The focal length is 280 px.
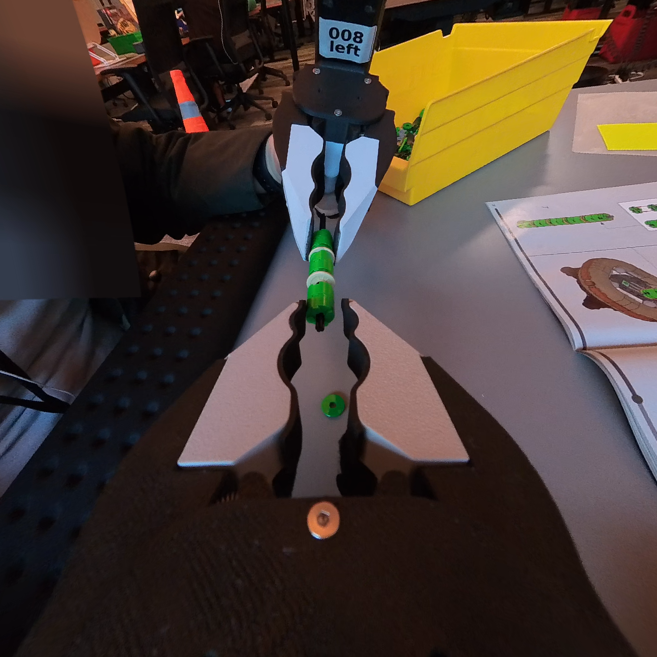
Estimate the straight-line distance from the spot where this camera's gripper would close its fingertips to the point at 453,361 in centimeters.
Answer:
10.9

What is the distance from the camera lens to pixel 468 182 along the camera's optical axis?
0.34 metres

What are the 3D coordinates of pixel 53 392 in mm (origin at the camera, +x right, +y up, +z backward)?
(-251, -59, -252)

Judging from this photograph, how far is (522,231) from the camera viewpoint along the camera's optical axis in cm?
27.0

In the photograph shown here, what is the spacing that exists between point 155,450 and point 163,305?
0.720 feet

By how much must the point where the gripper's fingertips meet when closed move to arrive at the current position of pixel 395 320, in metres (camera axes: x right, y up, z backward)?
(0.057, -0.007, -0.075)

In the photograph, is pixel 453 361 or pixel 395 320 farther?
pixel 395 320

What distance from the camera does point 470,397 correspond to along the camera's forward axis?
8.0 centimetres

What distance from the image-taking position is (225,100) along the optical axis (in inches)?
117.55

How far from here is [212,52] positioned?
2.23 meters

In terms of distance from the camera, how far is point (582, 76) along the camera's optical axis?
2.10 meters

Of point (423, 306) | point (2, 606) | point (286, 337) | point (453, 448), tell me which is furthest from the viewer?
point (423, 306)

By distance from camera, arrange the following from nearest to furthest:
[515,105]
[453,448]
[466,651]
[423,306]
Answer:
[466,651], [453,448], [423,306], [515,105]

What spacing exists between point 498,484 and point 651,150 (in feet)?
1.61

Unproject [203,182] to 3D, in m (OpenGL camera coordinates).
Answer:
(-0.144, 0.168, -0.316)

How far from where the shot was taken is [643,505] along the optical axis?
0.14 metres

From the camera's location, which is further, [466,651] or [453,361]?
[453,361]

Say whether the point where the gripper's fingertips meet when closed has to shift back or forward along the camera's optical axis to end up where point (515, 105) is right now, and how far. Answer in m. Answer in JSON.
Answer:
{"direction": "forward", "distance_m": 0.151}

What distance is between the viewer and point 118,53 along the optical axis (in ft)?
7.12

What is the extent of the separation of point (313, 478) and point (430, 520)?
0.433 feet

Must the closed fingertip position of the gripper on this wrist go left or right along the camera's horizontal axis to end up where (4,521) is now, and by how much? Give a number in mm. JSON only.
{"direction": "left", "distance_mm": 182}

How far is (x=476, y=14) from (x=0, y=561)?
8.001 ft

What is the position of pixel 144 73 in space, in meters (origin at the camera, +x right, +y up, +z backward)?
(-1.275, 1.762, -1.907)

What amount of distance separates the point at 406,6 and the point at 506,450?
1.71 meters

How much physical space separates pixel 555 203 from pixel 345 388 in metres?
0.30

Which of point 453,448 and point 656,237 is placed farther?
point 656,237

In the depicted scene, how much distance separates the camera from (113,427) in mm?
183
